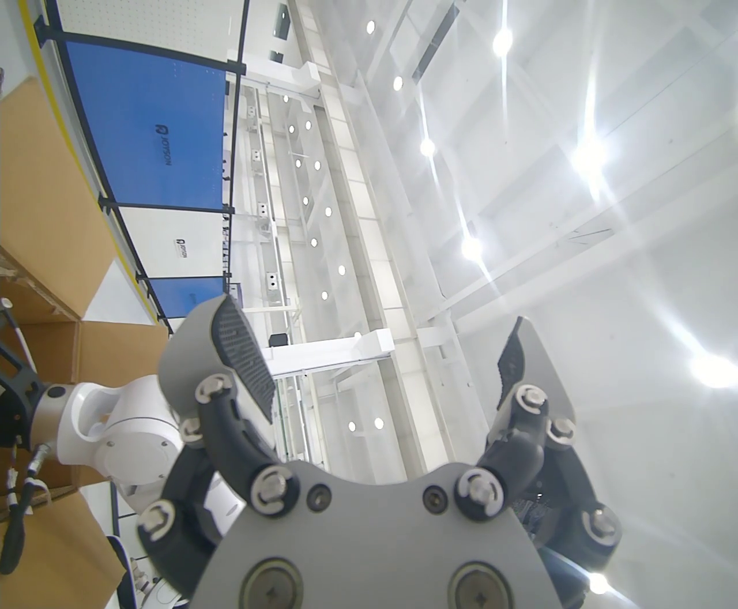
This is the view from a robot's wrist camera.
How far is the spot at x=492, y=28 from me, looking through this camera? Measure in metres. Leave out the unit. 3.597
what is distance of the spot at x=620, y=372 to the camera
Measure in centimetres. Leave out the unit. 310.4
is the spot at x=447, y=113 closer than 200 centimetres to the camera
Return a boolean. False
